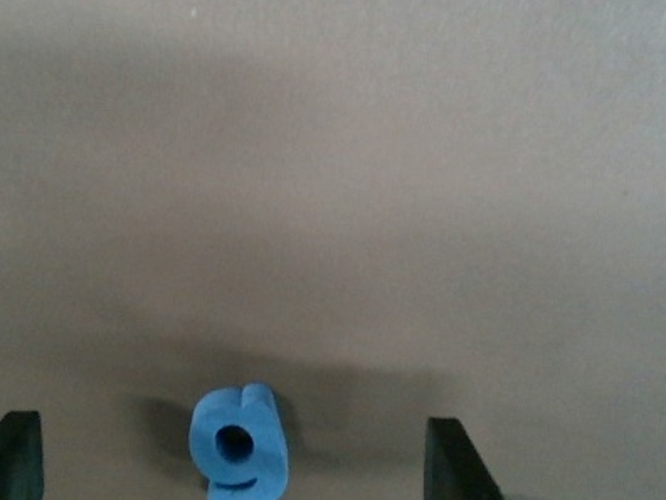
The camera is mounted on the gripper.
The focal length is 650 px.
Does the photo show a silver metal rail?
No

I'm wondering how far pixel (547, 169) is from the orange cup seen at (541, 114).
Not visible

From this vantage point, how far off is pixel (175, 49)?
About 141 mm

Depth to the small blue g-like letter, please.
About 171 mm

